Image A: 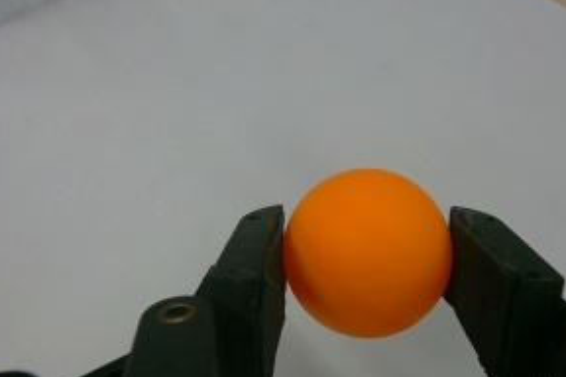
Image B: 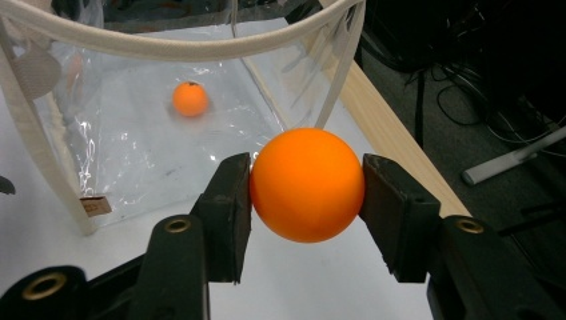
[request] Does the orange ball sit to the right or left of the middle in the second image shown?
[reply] Left
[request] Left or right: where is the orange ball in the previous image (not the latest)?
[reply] Right
